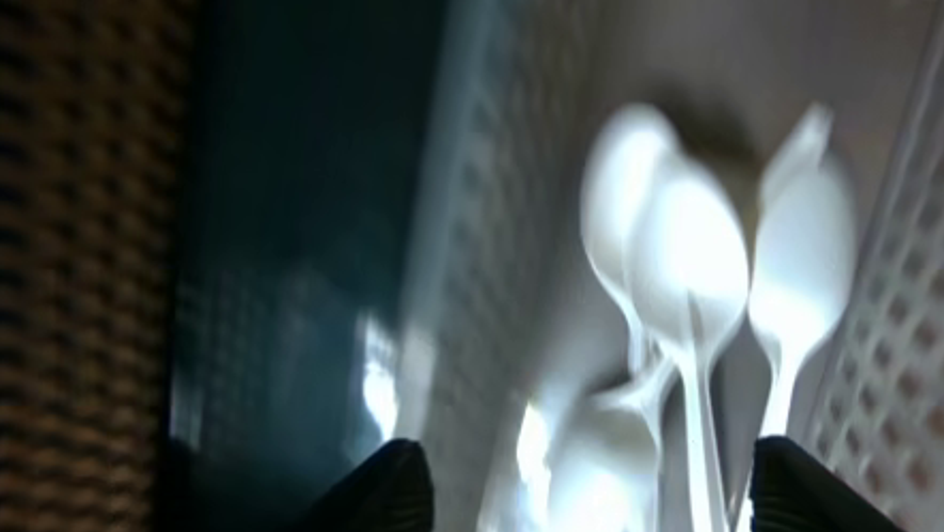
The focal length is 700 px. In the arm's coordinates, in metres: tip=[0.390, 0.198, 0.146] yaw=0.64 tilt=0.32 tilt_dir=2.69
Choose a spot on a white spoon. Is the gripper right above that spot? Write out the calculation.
White spoon: pixel (635, 144)
Going straight down, the gripper lands at: (644, 290)
Error right in the image ≈ -0.003 m
Error up in the image ≈ 0.047 m
Image right, in the arm's axes = (cos(yaw), sin(yaw)) = (cos(0.64), sin(0.64)) = (0.802, 0.597)
Image up, in the arm's axes = (-sin(yaw), cos(yaw)) = (-0.597, 0.802)
Move = error right × image right + error up × image up = -0.003 × (0.802, 0.597) + 0.047 × (-0.597, 0.802) = (-0.030, 0.036) m
Goal = tip + move = (0.390, 0.198) + (-0.030, 0.036) = (0.360, 0.234) m
Length of the move = √((-0.030)² + 0.036²) = 0.047 m
Lined up (within 0.02 m)? 0.047 ≥ 0.02, so no
